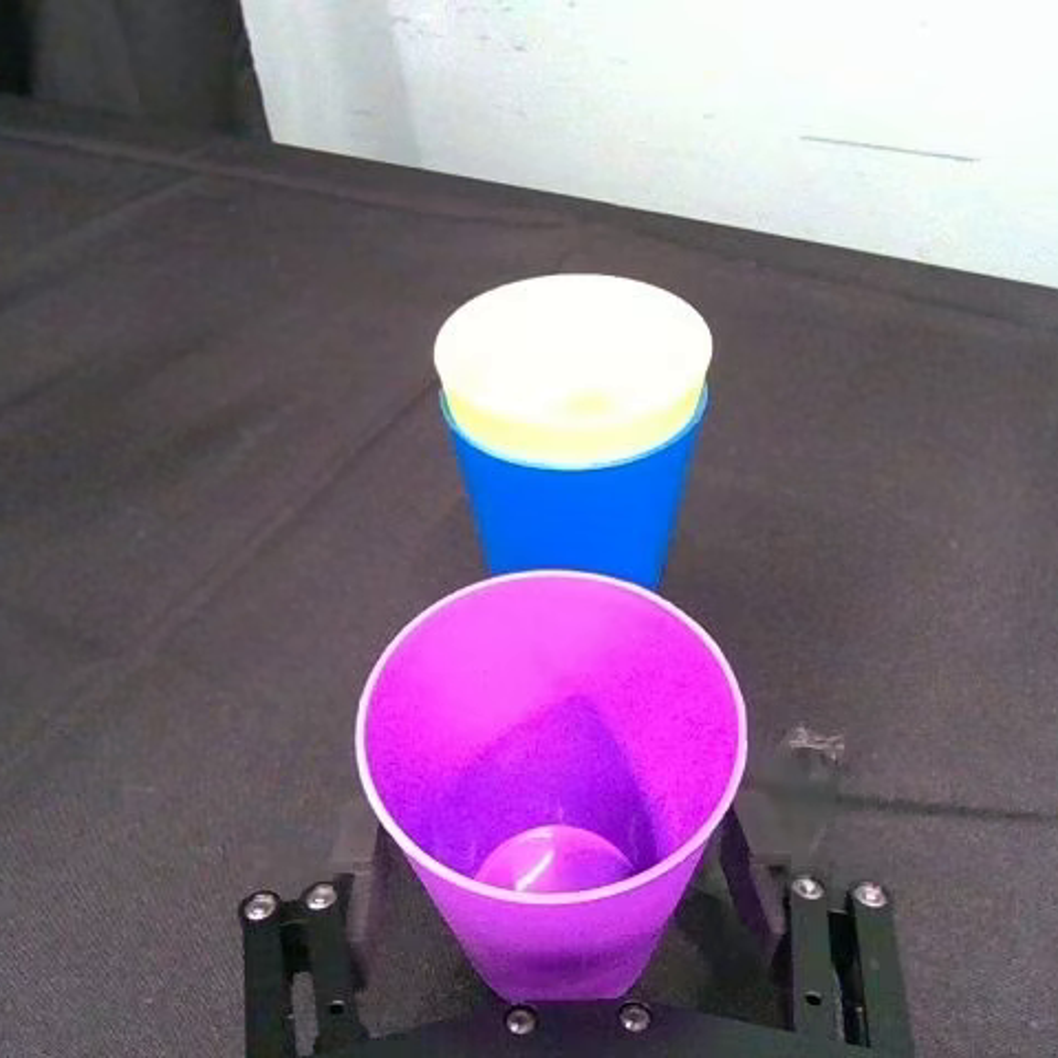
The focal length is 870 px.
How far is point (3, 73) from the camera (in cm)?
72.5
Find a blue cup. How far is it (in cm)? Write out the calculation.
Pixel: (596, 519)
Opposite edges: (469, 497), (685, 487)
Size in pixels = sqrt((685 - 469)^2 + (497 - 487)^2) = 216 px
Actual size: about 5.2 cm
Depth = focal length * actual size / size in pixels = 870 * 5.2 / 216 = 20.9 cm
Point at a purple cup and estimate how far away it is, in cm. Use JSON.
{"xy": [552, 726], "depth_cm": 18.4}
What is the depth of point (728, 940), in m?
0.19
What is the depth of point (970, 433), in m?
0.31
